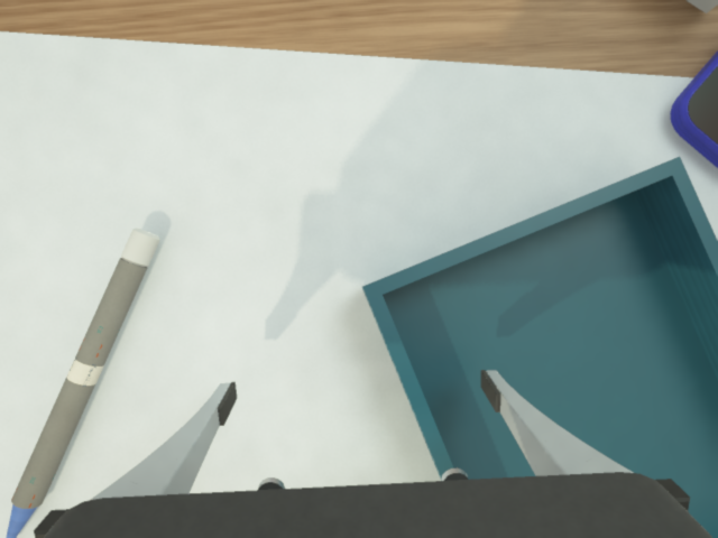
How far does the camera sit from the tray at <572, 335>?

16.5 cm

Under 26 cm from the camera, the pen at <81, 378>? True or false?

True

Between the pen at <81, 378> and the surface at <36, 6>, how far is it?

14.8 cm

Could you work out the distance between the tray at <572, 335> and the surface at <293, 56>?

15.4 cm

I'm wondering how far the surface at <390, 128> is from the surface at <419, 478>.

13.6 cm

